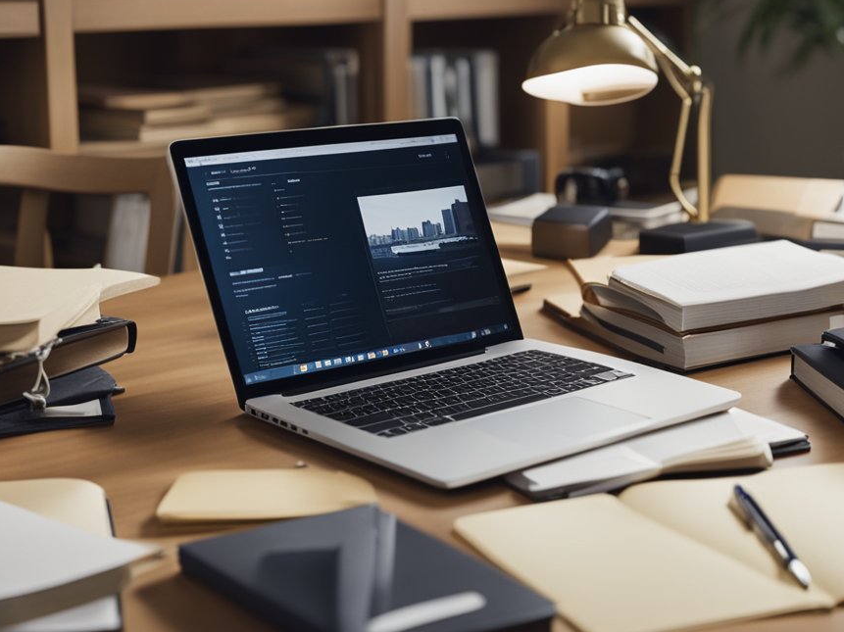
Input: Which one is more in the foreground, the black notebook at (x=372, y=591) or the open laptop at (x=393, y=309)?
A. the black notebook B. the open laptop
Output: A. the black notebook
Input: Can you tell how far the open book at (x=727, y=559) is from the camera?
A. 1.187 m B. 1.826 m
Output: A. 1.187 m
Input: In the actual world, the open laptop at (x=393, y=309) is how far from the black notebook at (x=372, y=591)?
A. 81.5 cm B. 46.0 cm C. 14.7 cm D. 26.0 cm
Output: B. 46.0 cm
